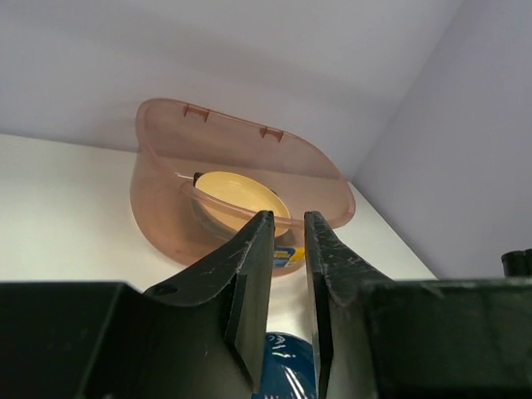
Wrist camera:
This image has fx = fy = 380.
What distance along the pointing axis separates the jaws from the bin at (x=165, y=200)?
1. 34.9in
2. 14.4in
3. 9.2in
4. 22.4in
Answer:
3
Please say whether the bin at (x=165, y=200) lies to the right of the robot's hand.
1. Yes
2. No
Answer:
2
